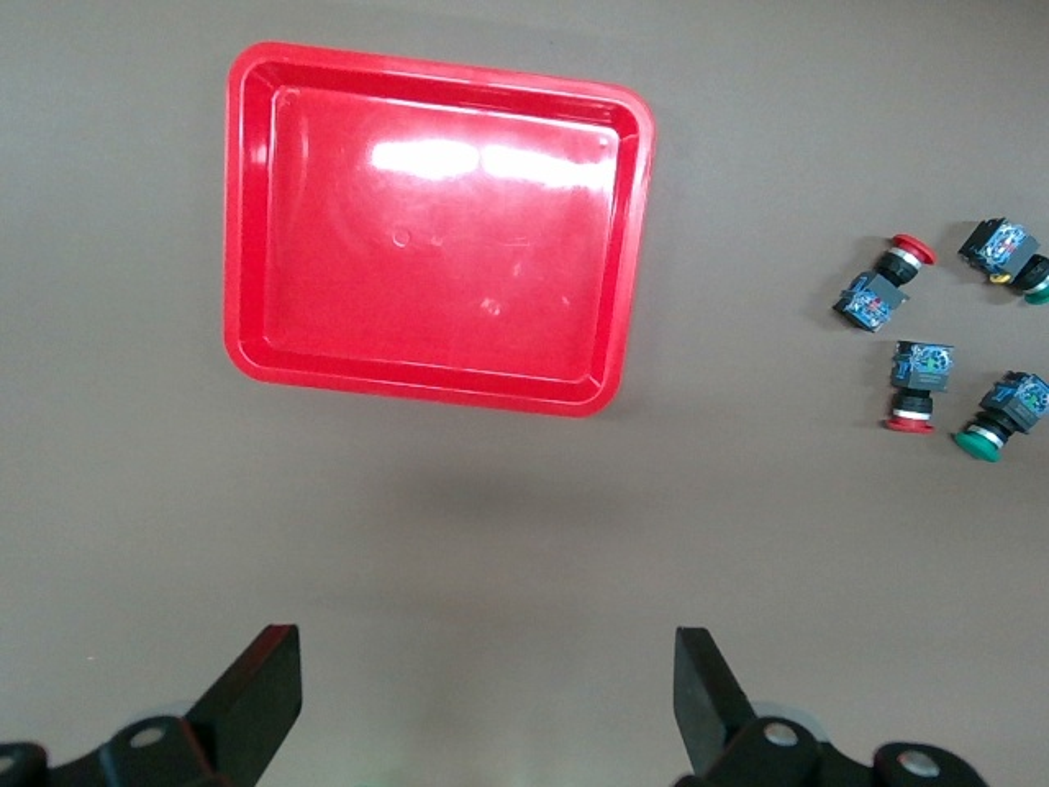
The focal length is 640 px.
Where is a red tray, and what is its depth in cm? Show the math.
Location: (435, 217)
Endpoints: (226, 206), (636, 257)
Size in the image = √((636 - 226)² + (257 - 206)²) = 413 px
Actual size ≈ 33.0 cm
Depth = focal length × actual size / size in the image = 640 × 33.0 / 413 = 51.1 cm
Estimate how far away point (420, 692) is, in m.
0.629
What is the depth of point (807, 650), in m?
0.620
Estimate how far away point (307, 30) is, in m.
0.498
